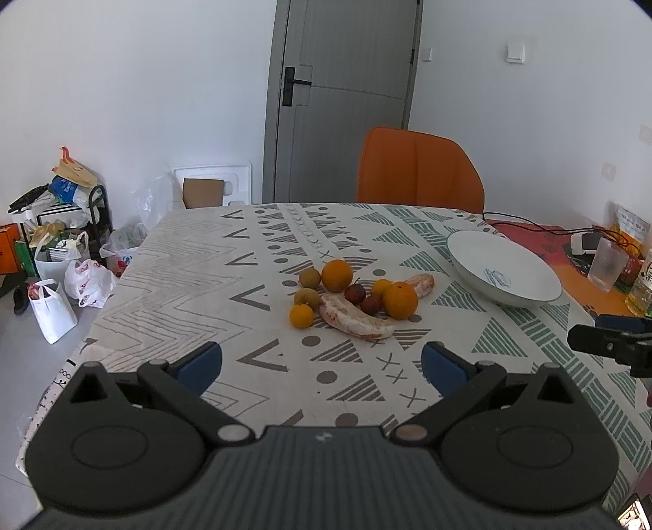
- width of the small orange fruit located at (401, 301) in scene: 3.9 cm
- the small orange fruit located at (401, 301) ↔ the white plate located at (510, 274) distance: 25.7 cm
